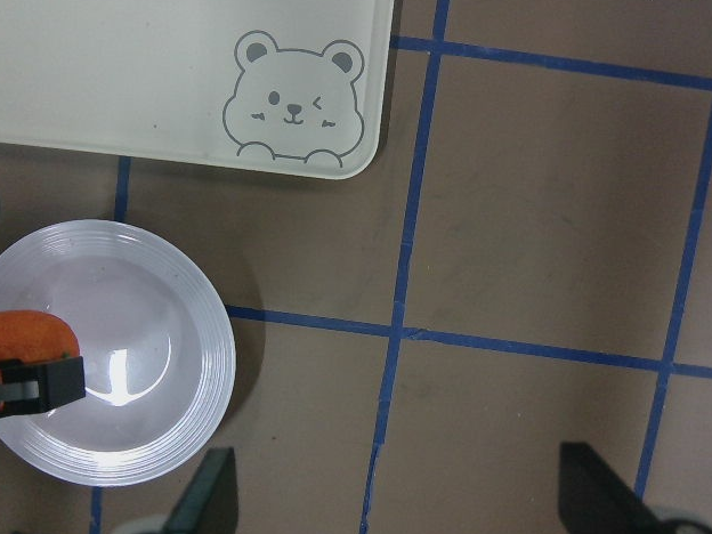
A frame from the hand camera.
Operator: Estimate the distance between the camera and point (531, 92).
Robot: 17.1 inches.
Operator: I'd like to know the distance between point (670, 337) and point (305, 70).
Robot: 15.2 inches.
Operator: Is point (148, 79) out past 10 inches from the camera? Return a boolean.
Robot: True
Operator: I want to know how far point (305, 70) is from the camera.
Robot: 16.9 inches.
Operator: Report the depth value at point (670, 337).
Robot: 18.1 inches.
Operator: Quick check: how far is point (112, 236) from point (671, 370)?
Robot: 19.1 inches.
